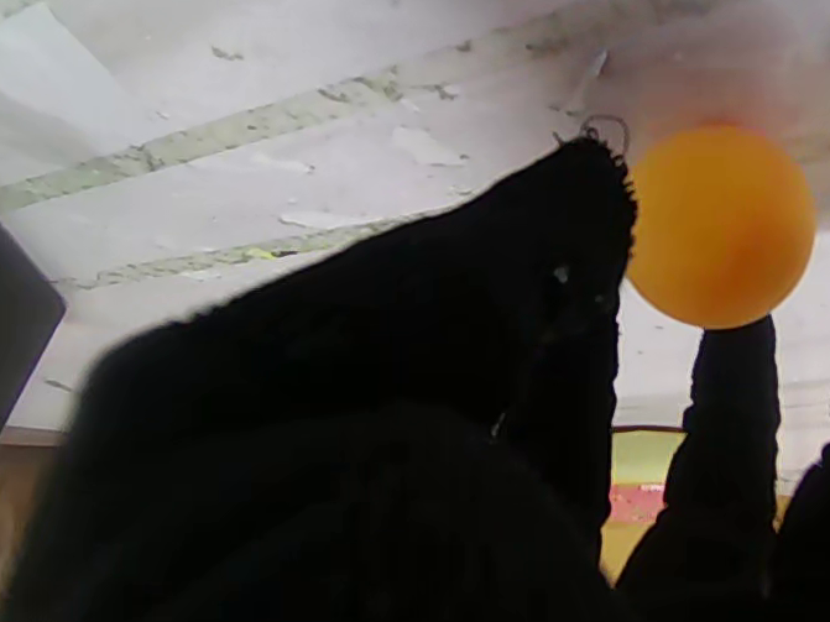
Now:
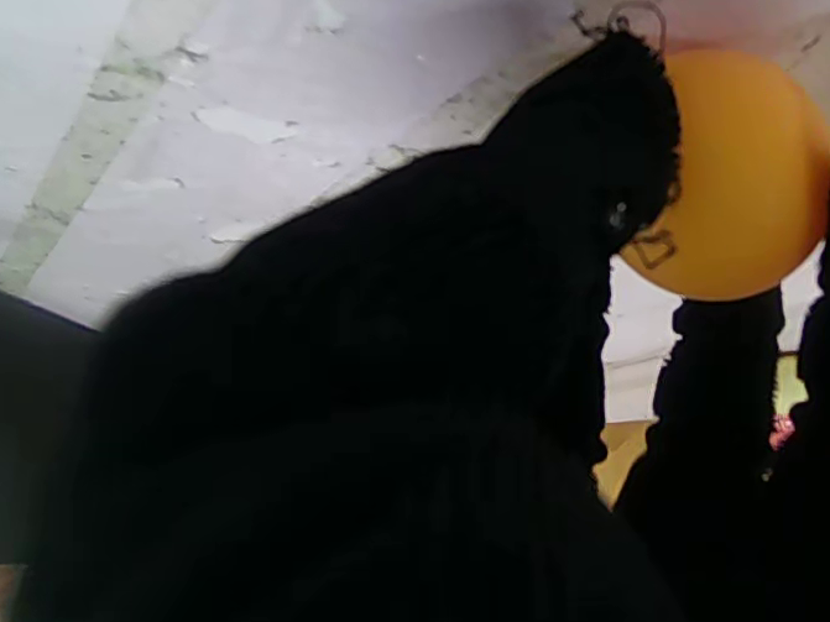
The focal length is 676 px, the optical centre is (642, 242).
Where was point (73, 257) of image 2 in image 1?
[114, 197]
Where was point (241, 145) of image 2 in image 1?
[402, 159]
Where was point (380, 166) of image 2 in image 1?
hidden
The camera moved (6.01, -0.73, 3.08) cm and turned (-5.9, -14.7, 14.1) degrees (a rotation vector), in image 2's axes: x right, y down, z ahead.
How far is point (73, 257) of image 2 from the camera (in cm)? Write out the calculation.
In image 1: (114, 197)
Lens distortion: small
Corrected for the turn = (114, 197) rotated by (5.9, 14.7, -14.1) degrees = (345, 231)
Shift in x = 345 − 73 = 272 px
Pixels from centre = 345 − 642 = -297 px
Depth = (focal length × move right − pixels from centre × move ahead) / shift = (676 × 6.01 − (-297) × 3.08) / 272 = (4062.76 − (-914.76)) / 272 = 4977.52 / 272 = 18.3 cm
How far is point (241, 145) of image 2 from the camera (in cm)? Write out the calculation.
In image 1: (402, 159)
Lens distortion: small
Corrected for the turn = (402, 159) rotated by (5.9, 14.7, -14.1) degrees = (561, 133)
Shift in x = 561 − 241 = 320 px
Pixels from centre = 561 − 642 = -81 px
Depth = (focal length × move right − pixels from centre × move ahead) / shift = (676 × 6.01 − (-81) × 3.08) / 320 = (4062.76 − (-249.48)) / 320 = 4312.24 / 320 = 13.5 cm
